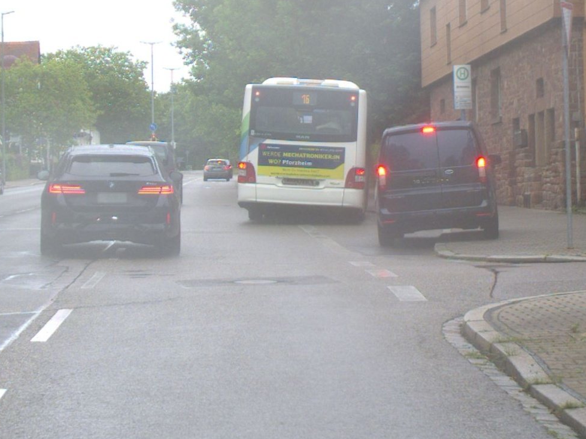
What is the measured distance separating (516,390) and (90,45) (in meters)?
14.9

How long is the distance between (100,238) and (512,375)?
13.5 meters

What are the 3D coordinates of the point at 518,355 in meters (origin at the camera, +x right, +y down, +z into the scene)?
(1.46, 0.87, 13.39)

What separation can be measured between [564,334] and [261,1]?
186 feet

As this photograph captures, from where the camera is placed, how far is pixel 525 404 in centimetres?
1162

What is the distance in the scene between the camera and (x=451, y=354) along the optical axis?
14550 mm

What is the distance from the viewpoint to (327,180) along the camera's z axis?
4028 cm

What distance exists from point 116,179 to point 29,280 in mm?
4755

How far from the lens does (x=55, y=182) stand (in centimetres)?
2651

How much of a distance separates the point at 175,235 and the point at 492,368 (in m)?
13.3

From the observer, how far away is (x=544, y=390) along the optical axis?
40.7ft

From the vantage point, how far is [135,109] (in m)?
26.6

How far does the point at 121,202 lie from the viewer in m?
26.5

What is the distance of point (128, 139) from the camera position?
2655 centimetres

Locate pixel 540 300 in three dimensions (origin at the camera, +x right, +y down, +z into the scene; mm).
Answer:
(2120, 692, 17732)

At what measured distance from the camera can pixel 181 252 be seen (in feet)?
87.9

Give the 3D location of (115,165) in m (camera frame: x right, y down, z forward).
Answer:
(-2.31, -0.70, 26.63)
